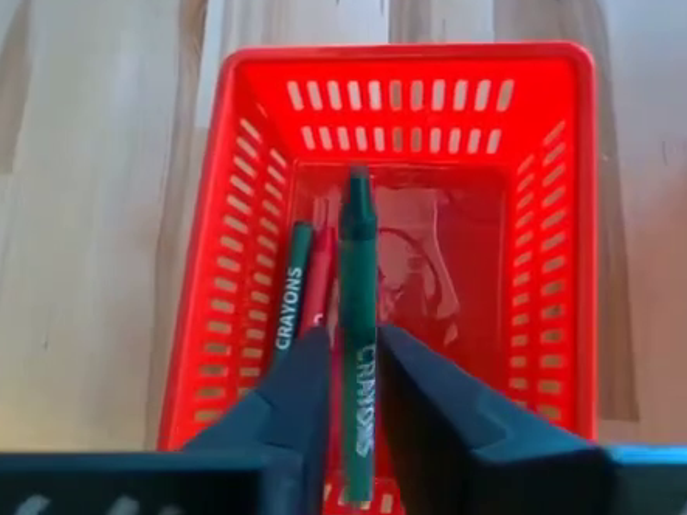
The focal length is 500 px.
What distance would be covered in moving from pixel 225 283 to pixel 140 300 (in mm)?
67

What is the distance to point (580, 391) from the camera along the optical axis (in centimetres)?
12.9

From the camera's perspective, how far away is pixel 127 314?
0.682ft

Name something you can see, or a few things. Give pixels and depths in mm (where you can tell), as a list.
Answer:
- green crayon [357, 337]
- red bin [394, 244]: 196 mm
- red crayon [320, 278]: 195 mm

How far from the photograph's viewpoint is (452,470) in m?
0.064

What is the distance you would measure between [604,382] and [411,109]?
0.378 feet

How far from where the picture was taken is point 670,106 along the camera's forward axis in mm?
196

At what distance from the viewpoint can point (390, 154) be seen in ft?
0.647

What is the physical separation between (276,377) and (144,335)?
0.483ft

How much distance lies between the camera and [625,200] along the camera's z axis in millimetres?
191

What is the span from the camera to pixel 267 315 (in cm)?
19.5

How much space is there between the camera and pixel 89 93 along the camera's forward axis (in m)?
0.236

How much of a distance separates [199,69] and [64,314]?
12.7cm

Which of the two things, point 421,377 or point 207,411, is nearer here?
point 421,377

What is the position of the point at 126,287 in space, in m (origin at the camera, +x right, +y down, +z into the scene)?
(-0.094, 0.013, 0.211)

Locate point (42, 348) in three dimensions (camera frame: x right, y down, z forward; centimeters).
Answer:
(-13.2, 4.0, 21.0)

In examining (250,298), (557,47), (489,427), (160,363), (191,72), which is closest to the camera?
(489,427)

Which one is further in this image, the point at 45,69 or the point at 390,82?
the point at 45,69
